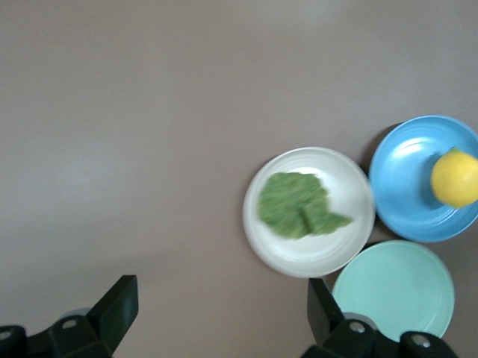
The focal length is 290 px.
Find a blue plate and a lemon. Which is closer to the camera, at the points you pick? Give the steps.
Blue plate: pixel (404, 159), depth ≈ 46.6 cm
Lemon: pixel (455, 171), depth ≈ 41.5 cm
Depths: 41.5 < 46.6
Answer: lemon
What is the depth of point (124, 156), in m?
0.442
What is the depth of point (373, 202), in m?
0.442
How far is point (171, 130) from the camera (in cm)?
44.6
